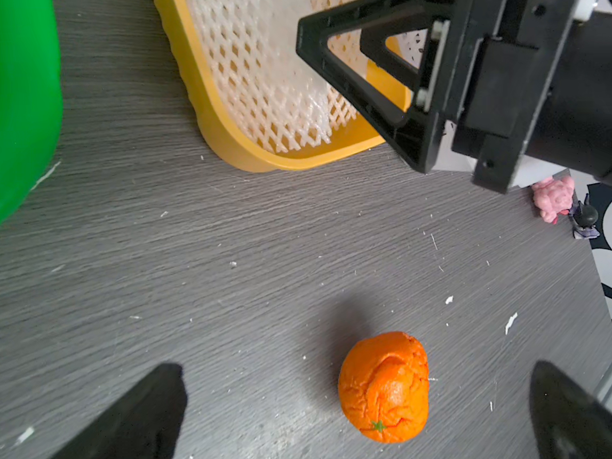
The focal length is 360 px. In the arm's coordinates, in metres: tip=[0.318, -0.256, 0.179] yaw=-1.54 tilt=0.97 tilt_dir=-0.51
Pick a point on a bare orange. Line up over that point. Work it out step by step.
Bare orange: at (384, 388)
Going straight down, the gripper lands at: (188, 342)
Offset right in the image ≈ 0.108 m
Offset up in the image ≈ -0.027 m
Image right, in the arm's axes = (cos(yaw), sin(yaw)) = (cos(-1.54), sin(-1.54)) = (0.031, -1.000)
Image up, in the arm's axes = (-sin(yaw), cos(yaw)) = (1.000, 0.031)
Move = offset right × image right + offset up × image up = 0.108 × (0.031, -1.000) + (-0.027) × (1.000, 0.031) = (-0.024, -0.109) m
Target = tip + move = (0.318, -0.256) + (-0.024, -0.109) = (0.294, -0.365) m
Distance to move = √((-0.024)² + (-0.109)²) = 0.112 m
Lined up already (within 0.02 m)? 0.112 ≥ 0.02, so no
